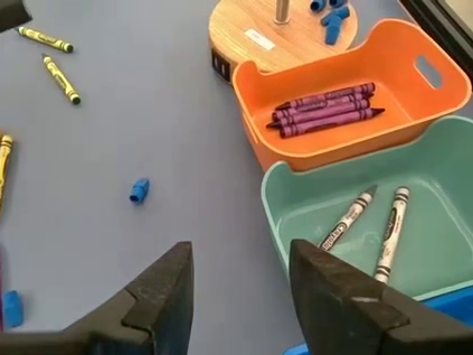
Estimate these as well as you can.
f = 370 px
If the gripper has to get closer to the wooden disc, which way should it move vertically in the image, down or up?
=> up
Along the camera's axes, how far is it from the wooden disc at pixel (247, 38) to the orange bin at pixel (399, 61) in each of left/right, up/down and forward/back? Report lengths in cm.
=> right: 12.3, down: 3.3 and back: 3.5
